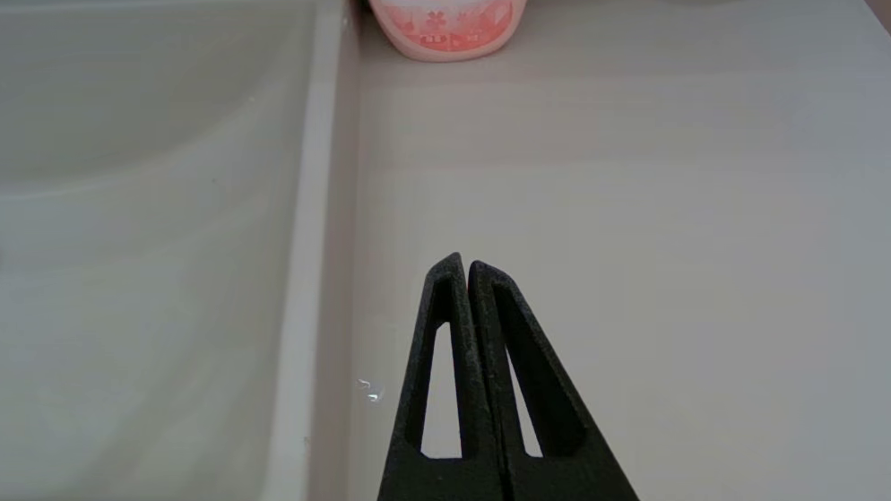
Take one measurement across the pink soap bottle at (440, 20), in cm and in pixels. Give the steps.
Real size ~ 7.4 cm
Edge pixels: (376, 20), (520, 20)
Size in pixels = 520 - 376 = 144 px
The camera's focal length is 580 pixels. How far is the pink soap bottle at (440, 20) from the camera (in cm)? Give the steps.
Depth = focal length * real size / size in pixels = 580 * 7.4 / 144 = 29.8 cm
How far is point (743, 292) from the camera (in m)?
0.244
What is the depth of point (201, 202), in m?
0.312
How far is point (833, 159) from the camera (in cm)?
28.2
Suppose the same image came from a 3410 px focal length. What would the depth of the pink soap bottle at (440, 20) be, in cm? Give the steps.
Depth = focal length * real size / size in pixels = 3410 * 7.4 / 144 = 175.2 cm
